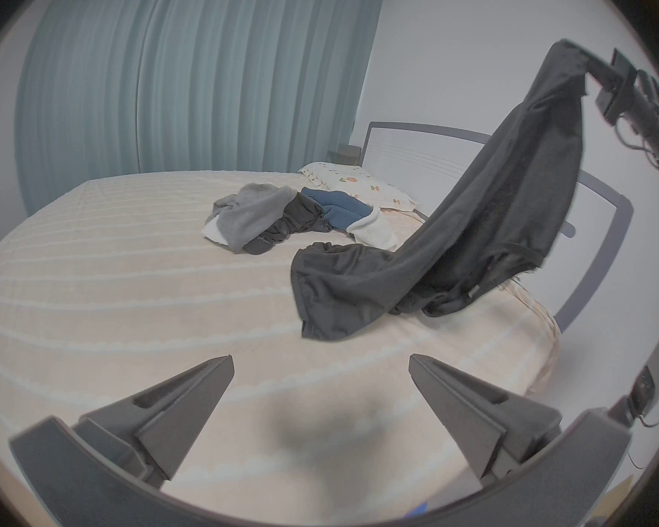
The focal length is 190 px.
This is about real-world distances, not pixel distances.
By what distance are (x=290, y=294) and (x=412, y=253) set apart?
20.0cm

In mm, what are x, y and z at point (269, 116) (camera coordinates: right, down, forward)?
(-431, -1091, 1182)

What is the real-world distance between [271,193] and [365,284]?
293mm

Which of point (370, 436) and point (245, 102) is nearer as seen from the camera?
point (370, 436)

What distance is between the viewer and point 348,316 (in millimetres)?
276

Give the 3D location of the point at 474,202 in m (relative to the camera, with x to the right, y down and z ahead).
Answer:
(0.157, -0.066, 0.177)

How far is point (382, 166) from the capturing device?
111.9cm

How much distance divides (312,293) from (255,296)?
3.69 inches

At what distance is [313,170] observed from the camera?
1102 mm

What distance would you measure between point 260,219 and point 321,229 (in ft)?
0.658

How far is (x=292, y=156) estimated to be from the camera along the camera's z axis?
146.1 cm

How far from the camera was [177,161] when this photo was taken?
1.088 m

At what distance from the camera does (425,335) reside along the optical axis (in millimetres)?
296

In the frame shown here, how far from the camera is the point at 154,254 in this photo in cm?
30.7

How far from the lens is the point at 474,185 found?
17.3 centimetres

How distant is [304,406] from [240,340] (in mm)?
116

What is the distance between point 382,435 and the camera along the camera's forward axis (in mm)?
162

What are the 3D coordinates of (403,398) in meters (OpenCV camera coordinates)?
(0.093, 0.167, 0.202)

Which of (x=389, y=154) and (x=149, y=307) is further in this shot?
(x=389, y=154)

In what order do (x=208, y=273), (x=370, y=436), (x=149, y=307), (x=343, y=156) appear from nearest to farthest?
(x=370, y=436), (x=149, y=307), (x=208, y=273), (x=343, y=156)

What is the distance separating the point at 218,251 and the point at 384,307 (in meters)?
0.338

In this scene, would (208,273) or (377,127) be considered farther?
(377,127)

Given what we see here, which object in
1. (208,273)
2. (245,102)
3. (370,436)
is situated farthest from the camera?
(245,102)
